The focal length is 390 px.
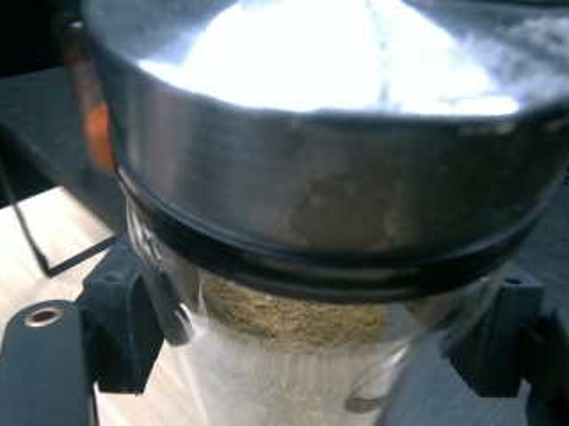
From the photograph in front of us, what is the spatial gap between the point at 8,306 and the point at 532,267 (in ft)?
1.748

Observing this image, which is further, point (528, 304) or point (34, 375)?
point (528, 304)

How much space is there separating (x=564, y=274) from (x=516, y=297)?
0.404 metres

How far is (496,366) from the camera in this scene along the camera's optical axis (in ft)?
0.256

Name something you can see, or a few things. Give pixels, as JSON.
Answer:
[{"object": "shiny metal lid", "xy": [342, 220]}]

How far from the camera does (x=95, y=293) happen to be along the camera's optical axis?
6.8cm

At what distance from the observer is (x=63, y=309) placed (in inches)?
2.51

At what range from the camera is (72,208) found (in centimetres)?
49.7

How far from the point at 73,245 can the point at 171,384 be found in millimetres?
229

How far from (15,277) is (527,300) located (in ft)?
1.554

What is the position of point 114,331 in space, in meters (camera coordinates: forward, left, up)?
(0.070, 0.032, -0.022)

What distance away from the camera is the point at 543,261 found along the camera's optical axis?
415mm

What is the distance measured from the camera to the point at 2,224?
465mm

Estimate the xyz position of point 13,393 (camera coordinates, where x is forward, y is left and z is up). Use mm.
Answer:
(49, 36, -24)

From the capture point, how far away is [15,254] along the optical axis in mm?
426

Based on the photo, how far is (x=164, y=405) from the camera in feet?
0.999
